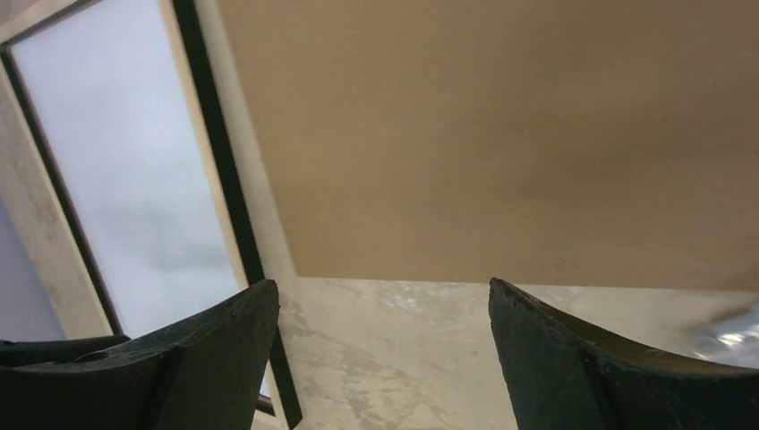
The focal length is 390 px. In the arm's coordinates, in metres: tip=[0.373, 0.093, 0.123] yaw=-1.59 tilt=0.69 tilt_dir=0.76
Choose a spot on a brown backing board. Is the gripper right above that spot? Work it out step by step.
Brown backing board: at (509, 139)
Where the gripper would land: (470, 212)
Offset right in the picture ≈ 0.019 m
Offset up in the picture ≈ 0.045 m
Picture right, in the arm's axes = (cos(yaw), sin(yaw)) = (cos(-1.59), sin(-1.59)) = (-0.019, -1.000)
Picture up, in the arm's axes = (-sin(yaw), cos(yaw)) = (1.000, -0.019)
Move = offset right × picture right + offset up × picture up = 0.019 × (-0.019, -1.000) + 0.045 × (1.000, -0.019) = (0.045, -0.020) m
Target = tip + move = (0.373, 0.093) + (0.045, -0.020) = (0.418, 0.073) m
Distance to move = √(0.045² + (-0.020)²) = 0.049 m
Lined up (within 0.02 m)? 0.049 ≥ 0.02, so no
